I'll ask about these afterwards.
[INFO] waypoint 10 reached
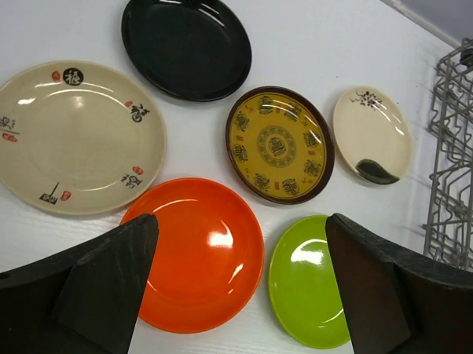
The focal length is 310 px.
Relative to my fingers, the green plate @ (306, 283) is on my right.
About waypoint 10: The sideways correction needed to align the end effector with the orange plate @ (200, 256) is 48 mm to the left.
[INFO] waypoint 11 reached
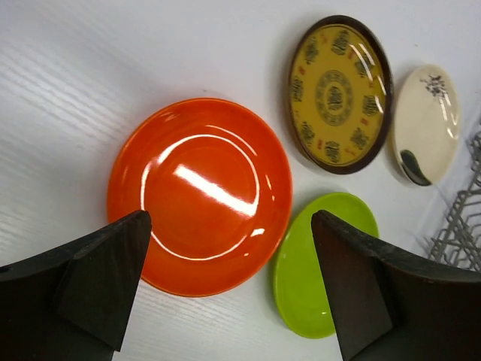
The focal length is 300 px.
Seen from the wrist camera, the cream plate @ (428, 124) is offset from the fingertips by 251 mm to the right.
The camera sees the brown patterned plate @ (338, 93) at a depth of 295 mm.
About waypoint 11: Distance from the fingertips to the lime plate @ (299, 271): 164 mm.
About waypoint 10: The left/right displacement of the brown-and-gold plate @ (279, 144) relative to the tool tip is 38 mm to the right.
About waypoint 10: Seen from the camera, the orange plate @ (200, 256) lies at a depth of 315 mm.
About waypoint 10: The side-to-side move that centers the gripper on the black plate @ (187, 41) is 70 mm to the left.
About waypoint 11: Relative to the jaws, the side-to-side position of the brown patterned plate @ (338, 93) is 103 mm to the right.
